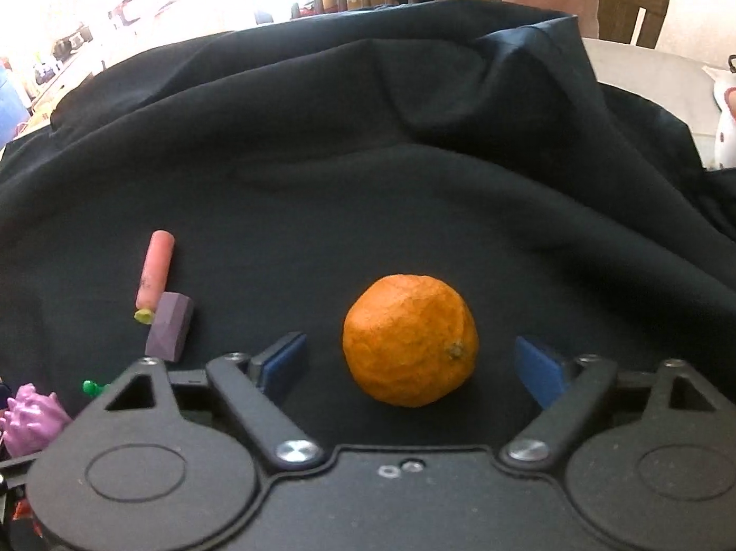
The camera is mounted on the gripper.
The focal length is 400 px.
Is the orange more than 3.1 cm wide, edge to edge? (yes/no)
Answer:
yes
